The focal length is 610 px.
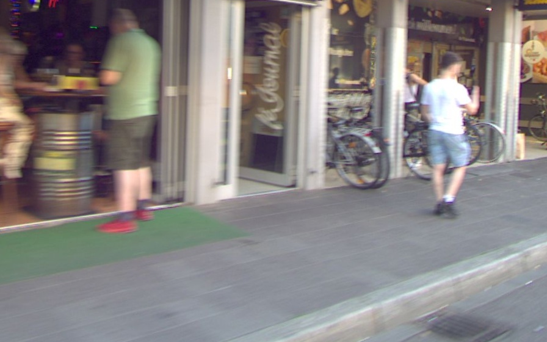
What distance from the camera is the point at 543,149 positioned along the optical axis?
12.7 metres

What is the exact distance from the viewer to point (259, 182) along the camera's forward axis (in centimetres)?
743

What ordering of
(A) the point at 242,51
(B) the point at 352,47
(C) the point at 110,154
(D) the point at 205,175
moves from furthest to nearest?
(B) the point at 352,47 > (A) the point at 242,51 > (D) the point at 205,175 > (C) the point at 110,154

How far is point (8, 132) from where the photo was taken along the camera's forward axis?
5165 mm

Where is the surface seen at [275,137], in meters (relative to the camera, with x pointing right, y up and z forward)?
(0.01, 0.40, 7.53)

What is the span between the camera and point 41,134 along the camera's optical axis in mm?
5244

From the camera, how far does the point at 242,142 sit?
8109 mm

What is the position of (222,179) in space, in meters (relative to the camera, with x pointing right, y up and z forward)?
(-0.57, -0.09, 6.72)

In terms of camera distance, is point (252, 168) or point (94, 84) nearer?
point (94, 84)

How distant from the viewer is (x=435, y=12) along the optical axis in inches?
568

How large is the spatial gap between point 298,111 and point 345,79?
5.32 metres

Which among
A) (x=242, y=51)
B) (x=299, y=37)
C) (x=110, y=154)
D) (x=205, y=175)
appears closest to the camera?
(x=110, y=154)

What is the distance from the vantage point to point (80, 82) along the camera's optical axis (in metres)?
5.26

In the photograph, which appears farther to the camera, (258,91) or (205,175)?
(258,91)

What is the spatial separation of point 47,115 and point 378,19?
489 cm

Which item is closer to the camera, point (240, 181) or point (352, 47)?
point (240, 181)

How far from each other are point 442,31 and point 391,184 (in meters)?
8.00

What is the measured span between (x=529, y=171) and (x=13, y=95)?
311 inches

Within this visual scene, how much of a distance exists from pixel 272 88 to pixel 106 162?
2.92m

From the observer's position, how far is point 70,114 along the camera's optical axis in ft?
17.1

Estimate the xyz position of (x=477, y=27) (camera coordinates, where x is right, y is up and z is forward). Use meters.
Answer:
(5.22, 3.57, 15.87)

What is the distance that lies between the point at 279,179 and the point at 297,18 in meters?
1.88

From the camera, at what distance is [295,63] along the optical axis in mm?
7158
